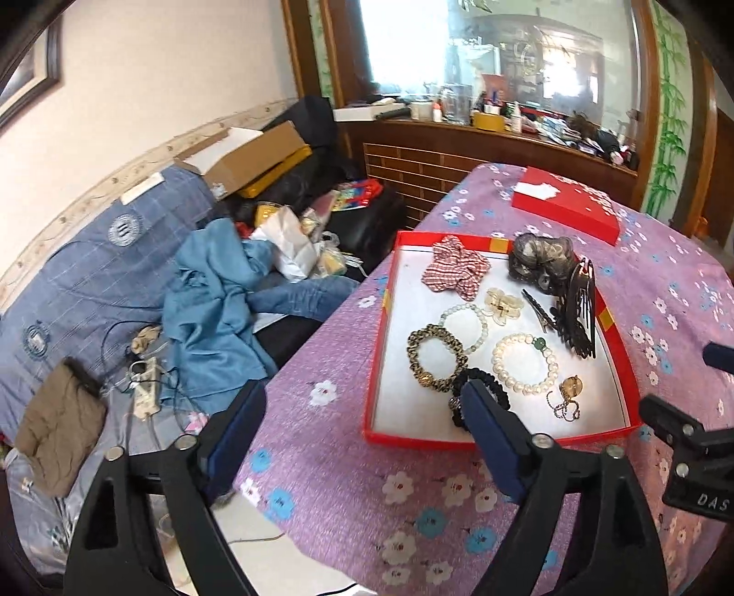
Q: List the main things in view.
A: Scrunchies, bracelets, hair clips, red boxes, sofa, clothes, cardboard box
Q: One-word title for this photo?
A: Accessories
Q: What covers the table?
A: The table is covered with a purple cloth with a flower pattern.
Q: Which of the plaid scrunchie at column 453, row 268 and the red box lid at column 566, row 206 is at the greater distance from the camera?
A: red box lid
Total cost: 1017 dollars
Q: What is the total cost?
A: The total cost is 1017 dollars.
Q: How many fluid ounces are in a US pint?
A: 16 fluid ounces
